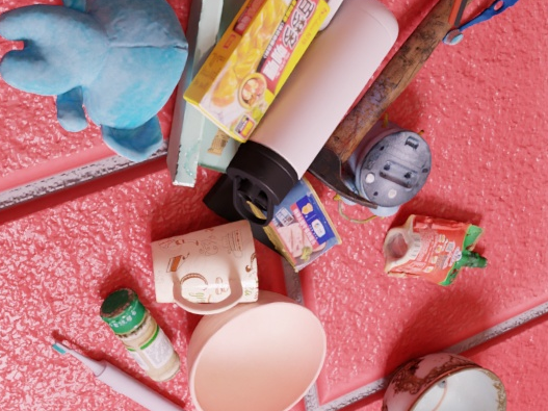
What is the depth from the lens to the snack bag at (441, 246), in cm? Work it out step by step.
Edges: (383, 243), (486, 260)
True size across the line of sight ~ 12.3 cm
Apparent size = sqrt((486 - 383)**2 + (260 - 243)**2) = 104 px
Focal length ~ 950 px
Distance from the camera = focal length * true size / apparent size = 950 * 12.3 / 104 = 112.4 cm
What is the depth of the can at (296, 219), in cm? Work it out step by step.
Edges: (289, 192), (339, 243)
True size across the line of sight ~ 7.3 cm
Apparent size = sqrt((339 - 289)**2 + (243 - 192)**2) = 71 px
Distance from the camera = focal length * true size / apparent size = 950 * 7.3 / 71 = 97.7 cm
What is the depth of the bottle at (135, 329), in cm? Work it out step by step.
Edges: (109, 294), (173, 375)
True size across the line of sight ~ 10.5 cm
Apparent size = sqrt((173 - 109)**2 + (375 - 294)**2) = 103 px
Distance from the camera = focal length * true size / apparent size = 950 * 10.5 / 103 = 96.8 cm
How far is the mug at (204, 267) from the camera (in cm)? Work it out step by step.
Edges: (152, 267), (257, 267)
True size across the line of sight ~ 10.2 cm
Apparent size = 257 - 152 = 105 px
Distance from the camera = focal length * true size / apparent size = 950 * 10.2 / 105 = 92.3 cm
